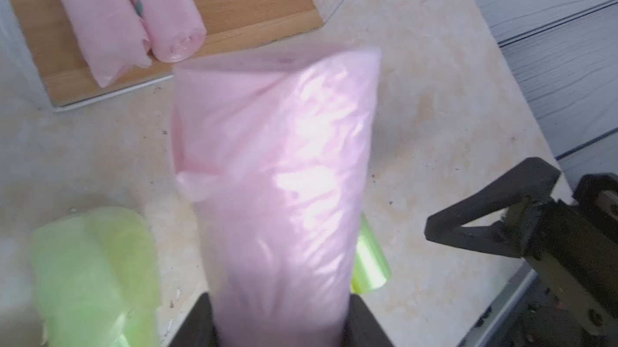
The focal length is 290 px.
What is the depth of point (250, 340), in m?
0.071
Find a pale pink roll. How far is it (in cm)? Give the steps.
Location: (277, 199)
Endpoints: (193, 210), (360, 215)
Apparent span = sqrt((360 - 193)^2 + (215 - 210)^2) = 167 px
Actual span ≈ 3.9 cm
Depth = focal length * actual span / apparent span = 290 * 3.9 / 167 = 6.8 cm
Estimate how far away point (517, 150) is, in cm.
47.5
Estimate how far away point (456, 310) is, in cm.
34.7
